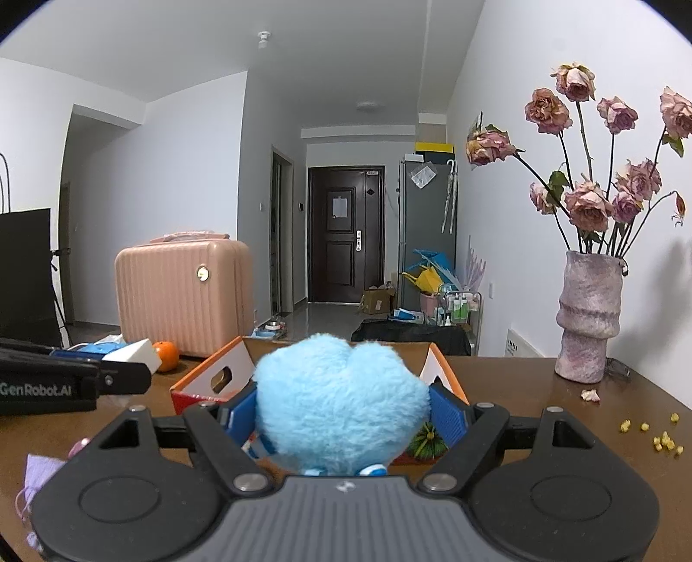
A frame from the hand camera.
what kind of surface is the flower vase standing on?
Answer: a brown tabletop
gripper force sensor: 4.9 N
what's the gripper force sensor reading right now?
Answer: the gripper force sensor reads 4.9 N.
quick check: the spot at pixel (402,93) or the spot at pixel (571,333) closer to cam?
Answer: spot at pixel (571,333)
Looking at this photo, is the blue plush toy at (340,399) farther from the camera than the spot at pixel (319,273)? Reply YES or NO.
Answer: NO.
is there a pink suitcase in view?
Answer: yes, there is
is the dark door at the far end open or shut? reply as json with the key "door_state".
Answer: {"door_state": "shut"}
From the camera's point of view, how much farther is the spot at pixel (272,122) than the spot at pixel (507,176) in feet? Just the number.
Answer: 5.7
